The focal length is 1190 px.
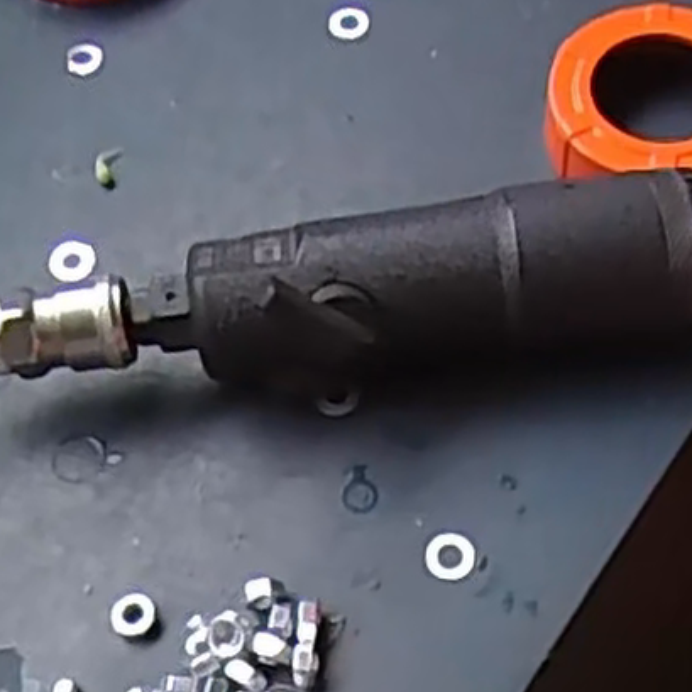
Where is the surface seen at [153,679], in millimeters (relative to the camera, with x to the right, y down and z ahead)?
(-45, 78, 279)

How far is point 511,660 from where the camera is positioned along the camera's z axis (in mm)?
275

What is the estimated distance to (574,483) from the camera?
0.972 ft

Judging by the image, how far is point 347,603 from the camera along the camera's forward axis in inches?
11.29

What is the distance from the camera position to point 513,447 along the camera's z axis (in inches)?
11.87

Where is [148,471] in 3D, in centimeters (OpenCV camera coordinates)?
(-5.1, 3.3, 31.0)

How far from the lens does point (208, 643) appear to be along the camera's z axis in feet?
0.90

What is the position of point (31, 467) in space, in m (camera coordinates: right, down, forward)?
(-0.081, 0.032, 0.313)

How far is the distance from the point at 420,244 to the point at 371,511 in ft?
0.22

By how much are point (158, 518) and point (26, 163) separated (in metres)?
0.12

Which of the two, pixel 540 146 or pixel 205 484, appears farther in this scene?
pixel 540 146

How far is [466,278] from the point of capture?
0.29 metres

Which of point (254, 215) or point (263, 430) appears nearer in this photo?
point (263, 430)

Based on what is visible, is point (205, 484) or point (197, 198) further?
point (197, 198)

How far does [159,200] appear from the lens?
35.3cm

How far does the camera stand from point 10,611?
29.3cm

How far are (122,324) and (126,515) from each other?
4.9 centimetres

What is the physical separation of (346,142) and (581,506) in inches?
5.24

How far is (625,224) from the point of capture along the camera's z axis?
11.20 inches

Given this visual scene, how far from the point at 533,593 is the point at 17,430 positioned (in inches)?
5.63

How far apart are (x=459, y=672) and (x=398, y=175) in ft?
0.48
